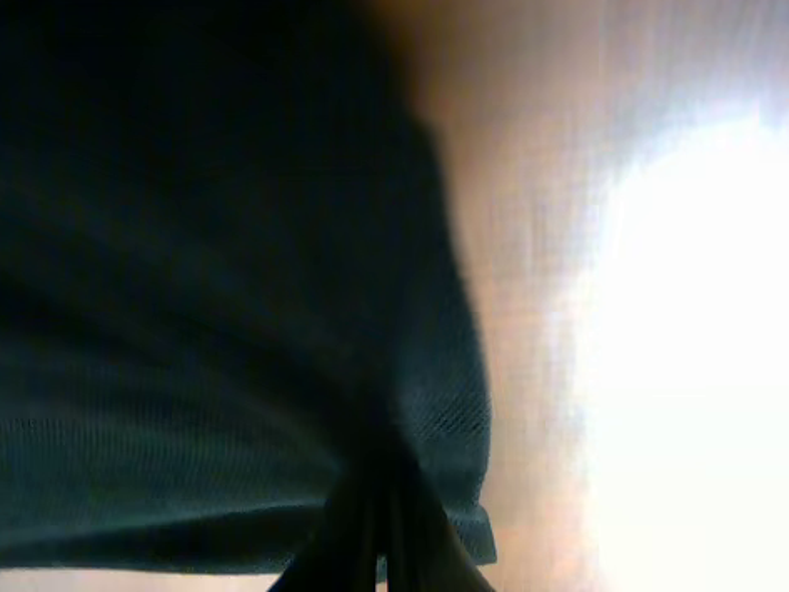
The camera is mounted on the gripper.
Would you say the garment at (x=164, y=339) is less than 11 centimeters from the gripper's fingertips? Yes.
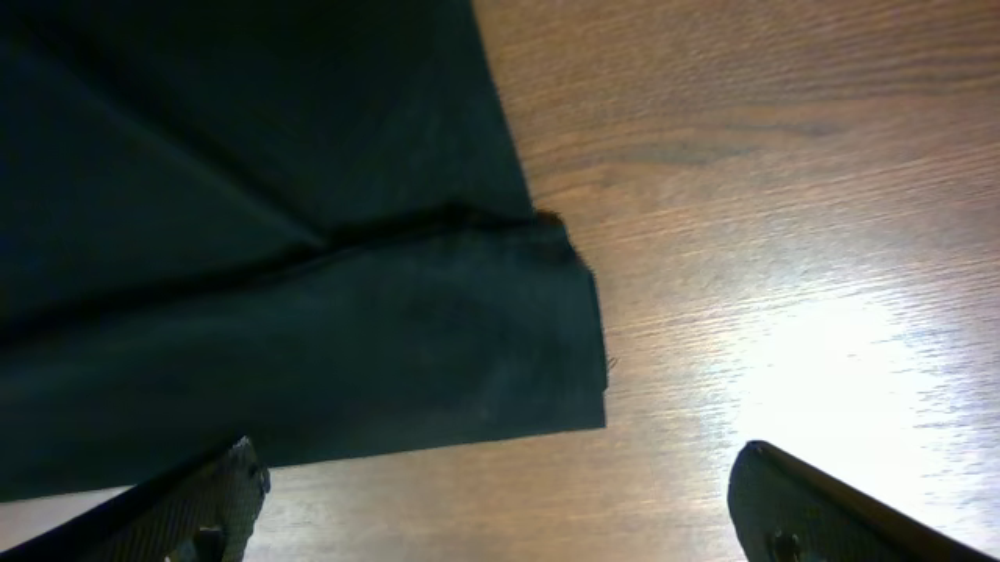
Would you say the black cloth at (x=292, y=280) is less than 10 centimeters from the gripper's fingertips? No.
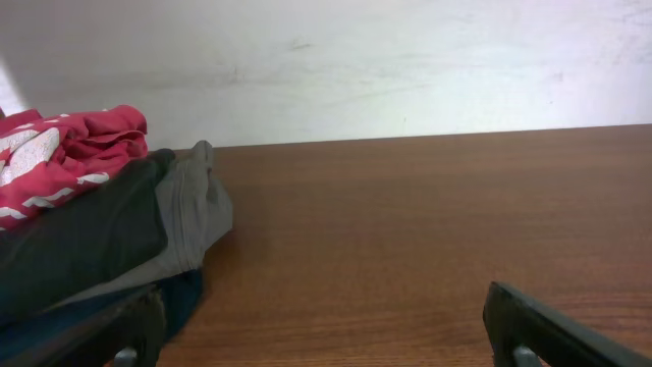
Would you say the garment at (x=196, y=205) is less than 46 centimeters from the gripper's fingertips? Yes.
